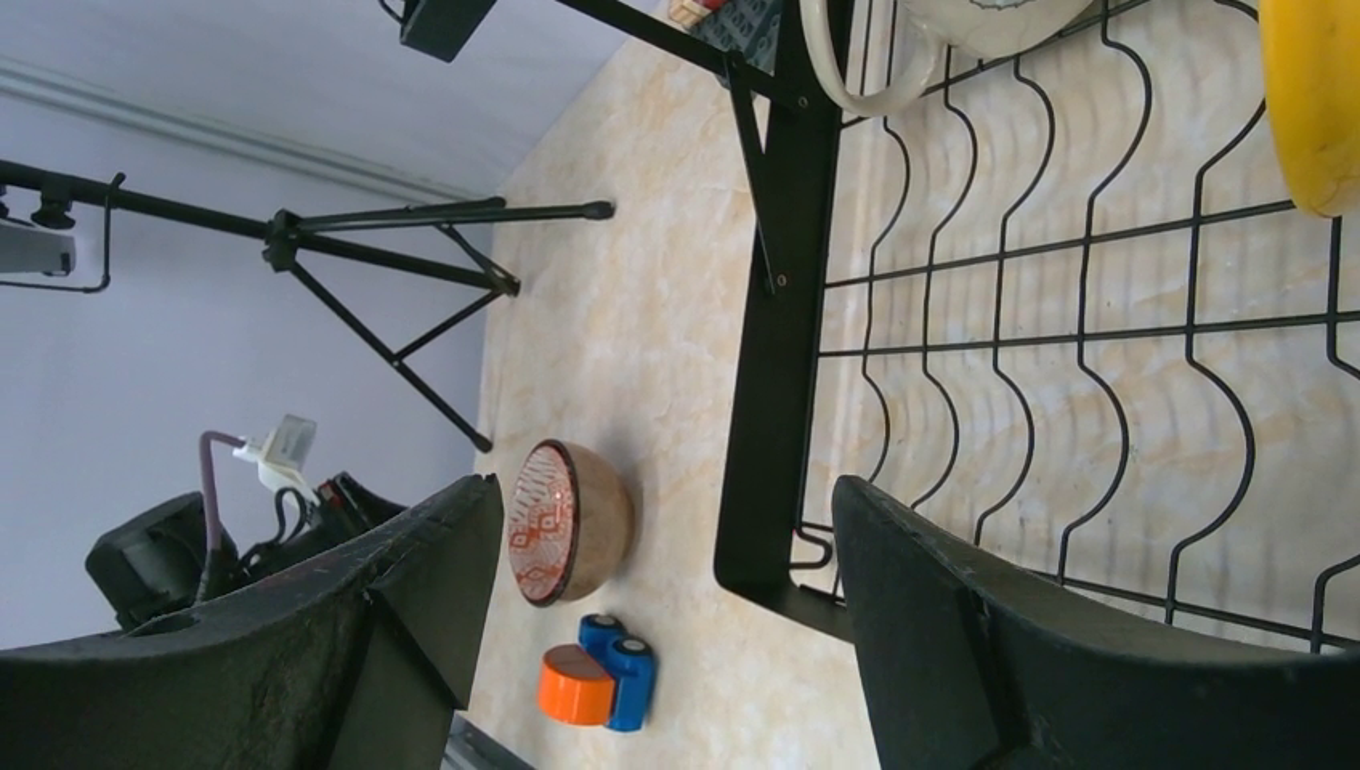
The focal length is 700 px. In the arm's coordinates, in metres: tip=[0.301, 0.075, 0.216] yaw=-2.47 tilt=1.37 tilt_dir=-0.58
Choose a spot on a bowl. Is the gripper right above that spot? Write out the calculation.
Bowl: pixel (587, 509)
Going straight down, the gripper lands at: (1122, 543)
Gap right in the image ≈ -0.326 m
Gap up in the image ≈ 0.050 m
Image right, in the arm's axes = (cos(yaw), sin(yaw)) = (cos(-2.47), sin(-2.47)) = (-0.783, -0.622)
Image up, in the arm's axes = (-sin(yaw), cos(yaw)) = (0.622, -0.783)
Move = gap right × image right + gap up × image up = -0.326 × (-0.783, -0.622) + 0.050 × (0.622, -0.783) = (0.286, 0.164) m
Target = tip + move = (0.301, 0.075) + (0.286, 0.164) = (0.587, 0.239) m
Length of the move = √(0.286² + 0.164²) = 0.330 m
Lined up (within 0.02 m)? 0.330 ≥ 0.02, so no
